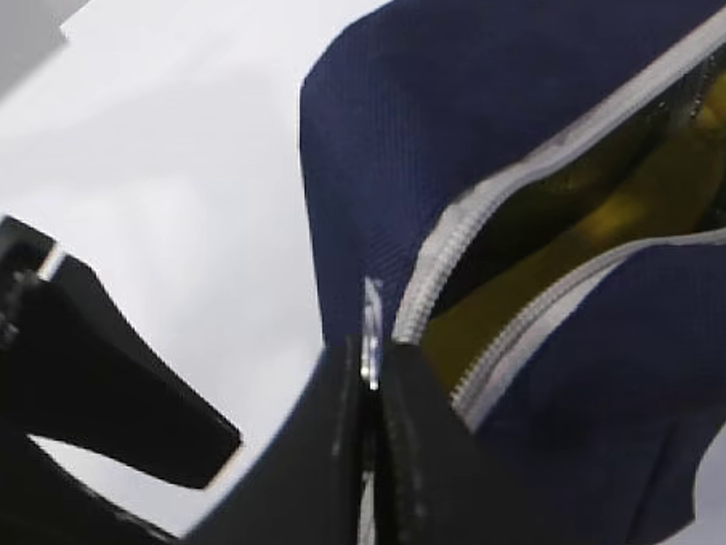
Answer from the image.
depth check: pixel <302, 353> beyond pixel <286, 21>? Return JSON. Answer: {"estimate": false}
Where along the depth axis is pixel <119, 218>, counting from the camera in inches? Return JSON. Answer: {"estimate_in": 20.8}
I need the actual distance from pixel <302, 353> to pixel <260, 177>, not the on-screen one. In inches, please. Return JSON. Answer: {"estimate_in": 5.9}
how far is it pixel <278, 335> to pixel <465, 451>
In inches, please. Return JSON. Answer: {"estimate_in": 14.3}
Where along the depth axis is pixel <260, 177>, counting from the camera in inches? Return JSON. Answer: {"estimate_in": 20.9}
